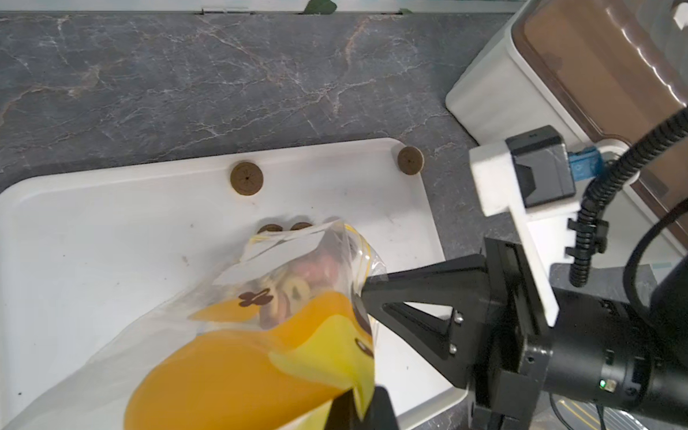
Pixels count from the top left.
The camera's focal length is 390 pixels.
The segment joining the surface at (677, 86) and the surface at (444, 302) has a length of 29.8cm.
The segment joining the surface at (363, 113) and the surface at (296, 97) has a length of 8.0cm.
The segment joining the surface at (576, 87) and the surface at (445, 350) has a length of 28.9cm.
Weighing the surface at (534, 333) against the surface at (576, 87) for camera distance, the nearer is the surface at (534, 333).
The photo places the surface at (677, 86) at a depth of 32.3cm.
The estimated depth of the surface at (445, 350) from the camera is 23.3cm.
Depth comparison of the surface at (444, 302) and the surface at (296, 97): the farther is the surface at (296, 97).
